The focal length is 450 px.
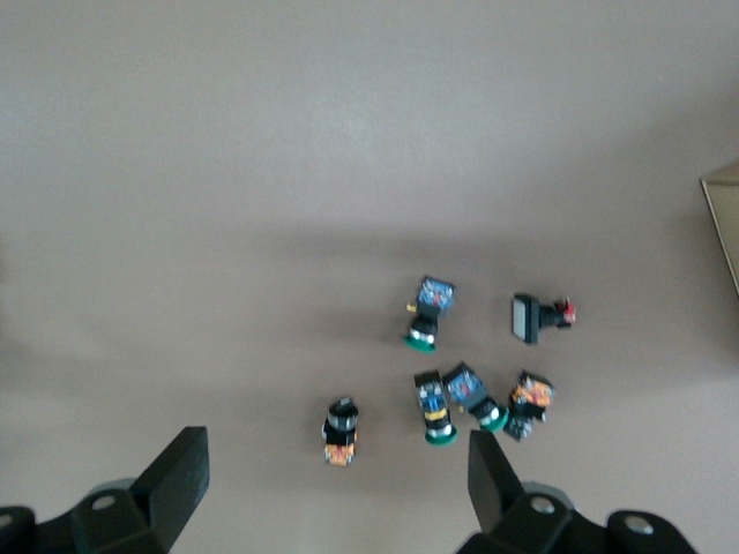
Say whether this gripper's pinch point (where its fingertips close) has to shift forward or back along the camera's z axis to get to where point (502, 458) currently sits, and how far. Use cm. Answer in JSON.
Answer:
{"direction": "back", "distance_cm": 3.8}

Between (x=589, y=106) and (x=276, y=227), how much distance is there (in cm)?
35.5

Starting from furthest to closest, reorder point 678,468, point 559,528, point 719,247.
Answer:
point 678,468, point 719,247, point 559,528

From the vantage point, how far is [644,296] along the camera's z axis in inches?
19.80

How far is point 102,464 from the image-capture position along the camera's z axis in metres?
0.56

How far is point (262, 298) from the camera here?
0.51 metres

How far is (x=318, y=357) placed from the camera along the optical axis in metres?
0.53

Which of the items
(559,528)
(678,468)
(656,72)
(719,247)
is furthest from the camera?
(678,468)

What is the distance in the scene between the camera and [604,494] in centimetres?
55.9

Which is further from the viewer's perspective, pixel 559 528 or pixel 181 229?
pixel 181 229

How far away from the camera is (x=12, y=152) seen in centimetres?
48.0

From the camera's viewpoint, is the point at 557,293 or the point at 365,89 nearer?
the point at 365,89

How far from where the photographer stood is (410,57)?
453 millimetres

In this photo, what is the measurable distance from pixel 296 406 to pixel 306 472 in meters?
0.09

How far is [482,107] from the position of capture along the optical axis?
1.517ft

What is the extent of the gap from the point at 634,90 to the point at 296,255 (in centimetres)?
39.6

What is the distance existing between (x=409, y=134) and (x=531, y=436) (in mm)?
386

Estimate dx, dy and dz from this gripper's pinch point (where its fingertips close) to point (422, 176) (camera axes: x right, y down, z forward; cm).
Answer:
(6.4, -17.0, 31.5)

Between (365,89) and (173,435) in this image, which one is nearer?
(365,89)

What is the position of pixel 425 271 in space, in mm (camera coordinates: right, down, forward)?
(59, -8, 501)

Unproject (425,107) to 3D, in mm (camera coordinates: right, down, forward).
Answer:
(55, -178, 464)

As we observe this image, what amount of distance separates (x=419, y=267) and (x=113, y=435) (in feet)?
1.43

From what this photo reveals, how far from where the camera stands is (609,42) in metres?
0.45

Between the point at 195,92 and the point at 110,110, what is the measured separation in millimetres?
94

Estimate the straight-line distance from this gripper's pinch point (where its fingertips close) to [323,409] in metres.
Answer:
0.39

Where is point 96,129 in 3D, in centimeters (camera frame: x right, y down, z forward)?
(-29.5, -16.0, 47.4)

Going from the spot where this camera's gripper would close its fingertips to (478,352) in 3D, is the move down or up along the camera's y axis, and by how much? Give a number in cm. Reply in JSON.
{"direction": "down", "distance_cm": 2.6}
